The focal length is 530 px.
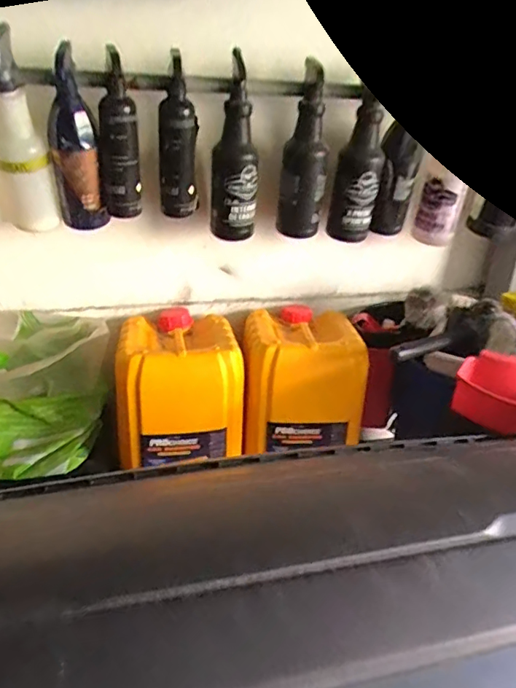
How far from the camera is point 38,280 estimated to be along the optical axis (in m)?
1.026

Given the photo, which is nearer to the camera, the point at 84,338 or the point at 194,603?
the point at 194,603

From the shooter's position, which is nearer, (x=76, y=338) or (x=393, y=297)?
(x=76, y=338)

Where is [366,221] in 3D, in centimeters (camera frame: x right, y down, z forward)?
(20.8, -23.4, 101.7)

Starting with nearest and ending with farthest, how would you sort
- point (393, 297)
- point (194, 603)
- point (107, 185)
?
point (194, 603) < point (107, 185) < point (393, 297)

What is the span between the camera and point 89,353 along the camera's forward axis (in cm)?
101.3

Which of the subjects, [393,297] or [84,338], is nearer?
[84,338]

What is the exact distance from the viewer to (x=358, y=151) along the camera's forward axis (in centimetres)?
95.2

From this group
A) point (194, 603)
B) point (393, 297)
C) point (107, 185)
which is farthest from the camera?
point (393, 297)

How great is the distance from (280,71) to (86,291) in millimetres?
563

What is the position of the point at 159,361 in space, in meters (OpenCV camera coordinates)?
(-0.172, 0.031, 0.938)

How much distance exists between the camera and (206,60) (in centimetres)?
90.3

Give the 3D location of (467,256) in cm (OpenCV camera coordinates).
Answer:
(48.7, -20.4, 124.1)

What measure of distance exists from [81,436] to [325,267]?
2.107 ft

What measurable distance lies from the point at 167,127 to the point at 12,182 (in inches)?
10.41

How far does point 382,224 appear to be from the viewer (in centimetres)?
103.0

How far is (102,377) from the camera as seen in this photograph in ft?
3.454

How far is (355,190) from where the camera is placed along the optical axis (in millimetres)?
970

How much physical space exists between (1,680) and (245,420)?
71.4 centimetres

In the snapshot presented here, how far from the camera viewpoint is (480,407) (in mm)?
891

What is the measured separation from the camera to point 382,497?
0.502 m

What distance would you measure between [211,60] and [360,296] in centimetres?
61.0

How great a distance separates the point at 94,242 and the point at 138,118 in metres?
0.243
